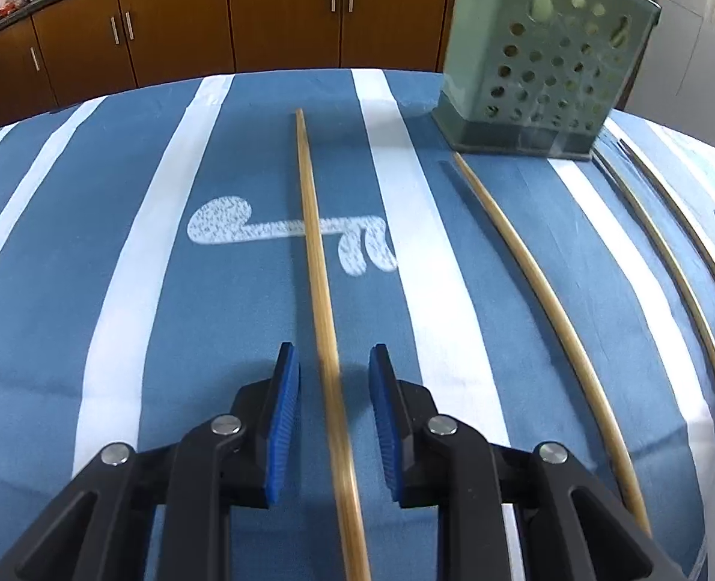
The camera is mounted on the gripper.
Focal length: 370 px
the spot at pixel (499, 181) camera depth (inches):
8.3
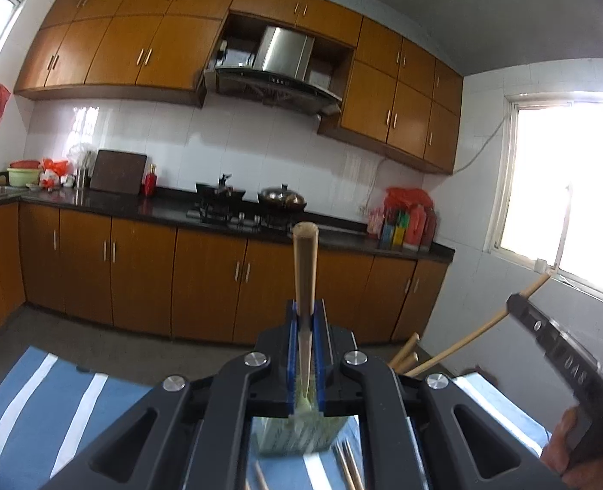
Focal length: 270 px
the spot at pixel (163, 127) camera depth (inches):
62.4
